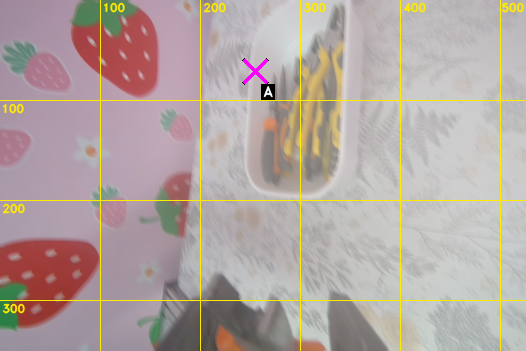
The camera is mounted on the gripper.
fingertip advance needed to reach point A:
338 millimeters
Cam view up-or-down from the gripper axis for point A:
up
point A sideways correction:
21 millimeters to the left
